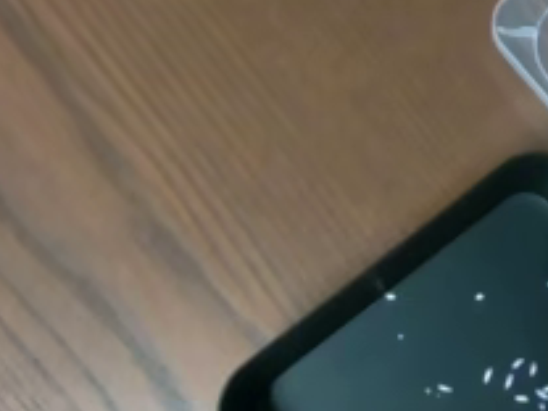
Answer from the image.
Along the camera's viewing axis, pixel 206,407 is 39.4 cm out.
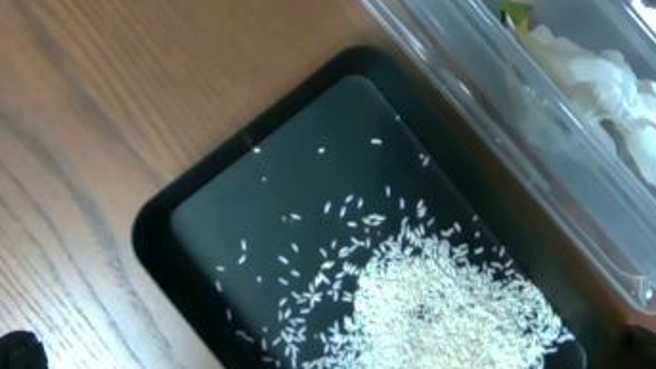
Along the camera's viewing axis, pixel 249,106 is 39.5 cm out.
